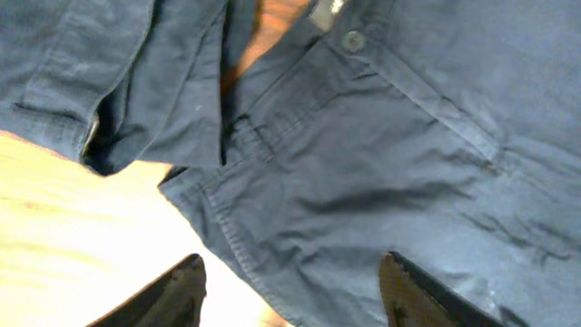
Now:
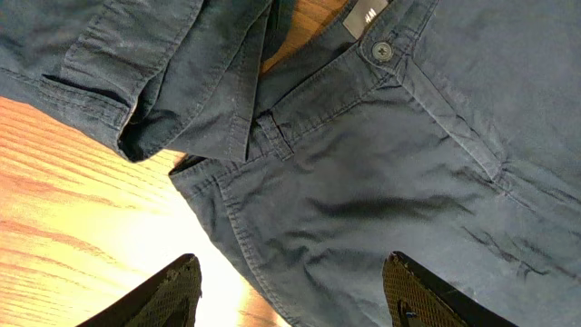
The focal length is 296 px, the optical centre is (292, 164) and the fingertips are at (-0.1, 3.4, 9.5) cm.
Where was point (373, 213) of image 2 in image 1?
[363, 207]
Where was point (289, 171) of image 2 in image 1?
[272, 172]
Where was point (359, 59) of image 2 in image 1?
[329, 52]
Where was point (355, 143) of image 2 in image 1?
[336, 138]
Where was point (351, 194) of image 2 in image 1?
[338, 189]
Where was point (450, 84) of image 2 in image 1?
[430, 64]
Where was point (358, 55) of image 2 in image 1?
[328, 48]
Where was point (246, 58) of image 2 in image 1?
[204, 66]
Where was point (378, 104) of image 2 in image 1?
[355, 94]
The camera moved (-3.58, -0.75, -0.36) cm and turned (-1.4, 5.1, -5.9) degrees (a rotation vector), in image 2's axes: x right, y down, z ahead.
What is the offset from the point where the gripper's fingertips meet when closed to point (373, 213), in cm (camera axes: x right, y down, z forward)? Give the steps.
In image 1: (363, 207)
Lens distortion: small
With the camera's turn undone = (363, 207) rotated by (1.4, -5.1, 5.9) degrees = (331, 205)
Shift in x = 331 - 373 = -42 px
Pixels from centre = 331 - 292 = 39 px
Depth = (focal length * move right - pixels from centre * move ahead) / shift = (296 * (-3.58) - 39 * (-0.36)) / (-42) = (-1059.68 - (-14.04)) / (-42) = -1045.64 / (-42) = 24.9 cm
Right of the camera = (x - centre x) * depth / focal length = (373 - 292) * 24.9 / 296 = 6.8 cm
Down from the camera = (y - centre y) * depth / focal length = (213 - 164) * 24.9 / 296 = 4.1 cm
From the fingertips = (right, down, depth) - fingertips = (6.8, 4.1, 24.9) - (-0.1, 3.4, 9.5) = (6.9, 0.7, 15.4) cm
Between the fingers? no
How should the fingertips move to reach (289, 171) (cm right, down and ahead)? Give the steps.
In image 1: (272, 172)
Lens distortion: small
With the camera's turn undone = (272, 172) rotated by (1.4, -5.1, 5.9) degrees = (245, 161)
Shift in x = 245 - 289 = -44 px
Pixels from centre = 245 - 292 = -47 px
Depth = (focal length * move right - pixels from centre * move ahead) / shift = (296 * (-3.58) - (-47) * (-0.36)) / (-44) = (-1059.68 - 16.92) / (-44) = -1076.6 / (-44) = 24.5 cm
Right of the camera = (x - centre x) * depth / focal length = (289 - 292) * 24.5 / 296 = -0.2 cm
Down from the camera = (y - centre y) * depth / focal length = (171 - 164) * 24.5 / 296 = 0.6 cm
From the fingertips = (right, down, depth) - fingertips = (-0.2, 0.6, 24.5) - (-0.1, 3.4, 9.5) = (-0.1, -2.8, 15.0) cm
Between the fingers? no
